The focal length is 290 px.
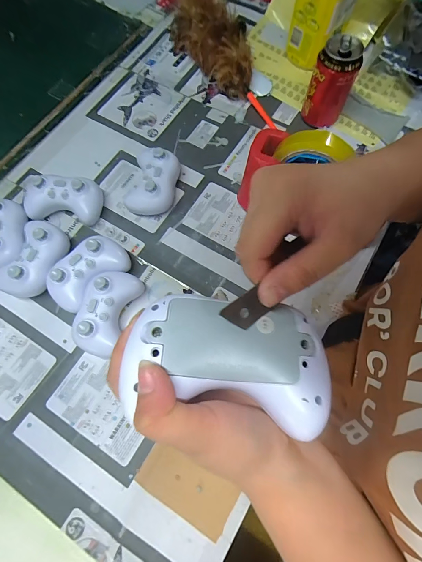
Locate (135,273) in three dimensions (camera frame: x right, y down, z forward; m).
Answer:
(-0.111, -0.012, 0.426)

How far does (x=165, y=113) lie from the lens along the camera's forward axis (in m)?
0.527

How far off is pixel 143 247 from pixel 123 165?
16.0 centimetres

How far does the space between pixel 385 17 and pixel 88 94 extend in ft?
1.885

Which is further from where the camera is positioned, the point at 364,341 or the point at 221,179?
the point at 221,179

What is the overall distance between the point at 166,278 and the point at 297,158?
0.235 metres

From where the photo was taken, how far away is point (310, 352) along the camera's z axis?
0.155m

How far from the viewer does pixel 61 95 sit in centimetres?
55.4

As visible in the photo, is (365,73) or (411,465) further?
(365,73)

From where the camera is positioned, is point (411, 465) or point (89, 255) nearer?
point (411, 465)

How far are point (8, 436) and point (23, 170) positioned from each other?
15.96 inches

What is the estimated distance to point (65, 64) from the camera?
23.22 inches

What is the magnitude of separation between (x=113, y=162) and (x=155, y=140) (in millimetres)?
83

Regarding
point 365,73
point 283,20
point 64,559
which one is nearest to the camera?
point 64,559

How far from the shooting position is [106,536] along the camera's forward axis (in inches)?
12.51

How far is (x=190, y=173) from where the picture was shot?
48.4 centimetres

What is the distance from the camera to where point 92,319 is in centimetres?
36.3

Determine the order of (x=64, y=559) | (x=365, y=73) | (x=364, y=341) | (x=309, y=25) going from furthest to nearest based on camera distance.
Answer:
(x=365, y=73) → (x=309, y=25) → (x=64, y=559) → (x=364, y=341)

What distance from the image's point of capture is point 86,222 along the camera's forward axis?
446 mm

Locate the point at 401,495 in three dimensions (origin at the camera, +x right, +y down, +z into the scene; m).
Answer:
(0.091, 0.102, 0.138)

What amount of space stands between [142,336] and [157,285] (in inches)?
10.67

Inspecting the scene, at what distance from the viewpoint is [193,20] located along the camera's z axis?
1.707ft

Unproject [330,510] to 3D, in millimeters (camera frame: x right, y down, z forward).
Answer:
(63, 120, 152)
